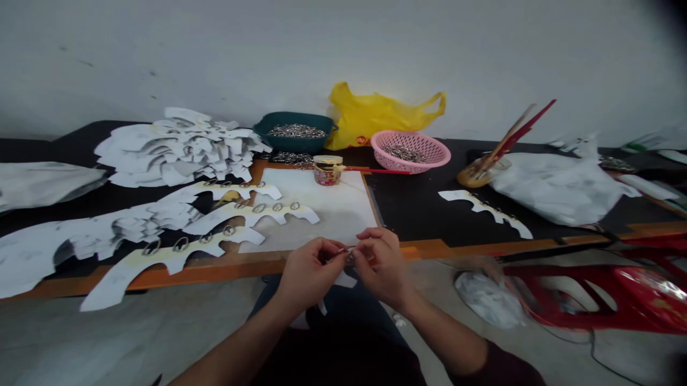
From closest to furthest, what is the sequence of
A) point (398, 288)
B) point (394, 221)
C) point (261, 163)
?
point (398, 288)
point (394, 221)
point (261, 163)

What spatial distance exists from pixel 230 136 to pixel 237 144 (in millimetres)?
34

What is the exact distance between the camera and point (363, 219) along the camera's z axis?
1.206 ft

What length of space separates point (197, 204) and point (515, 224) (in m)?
0.742

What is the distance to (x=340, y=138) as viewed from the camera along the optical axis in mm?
523

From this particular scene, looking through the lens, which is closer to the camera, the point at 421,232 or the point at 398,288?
the point at 398,288

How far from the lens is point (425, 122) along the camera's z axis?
50.4 centimetres

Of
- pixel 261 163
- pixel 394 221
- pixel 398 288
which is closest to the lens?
pixel 398 288

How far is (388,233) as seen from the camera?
25.5 centimetres

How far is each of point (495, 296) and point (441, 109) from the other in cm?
126.8

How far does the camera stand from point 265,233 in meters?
0.315

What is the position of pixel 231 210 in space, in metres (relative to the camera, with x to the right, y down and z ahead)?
(-0.233, 0.051, 0.341)

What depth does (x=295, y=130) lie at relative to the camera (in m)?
0.500

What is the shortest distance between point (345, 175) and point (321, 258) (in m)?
0.292

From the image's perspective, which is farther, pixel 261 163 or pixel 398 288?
pixel 261 163

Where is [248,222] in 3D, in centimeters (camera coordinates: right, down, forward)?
(-18.9, 8.0, 32.5)

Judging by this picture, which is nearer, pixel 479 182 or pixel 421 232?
pixel 421 232

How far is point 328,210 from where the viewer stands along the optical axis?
375 millimetres

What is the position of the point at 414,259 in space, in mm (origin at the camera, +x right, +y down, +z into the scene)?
(131, 169, 316)

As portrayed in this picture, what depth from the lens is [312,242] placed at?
0.223m

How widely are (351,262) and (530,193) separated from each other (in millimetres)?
520

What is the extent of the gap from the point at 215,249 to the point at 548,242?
2.335 ft

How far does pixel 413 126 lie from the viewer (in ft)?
1.676
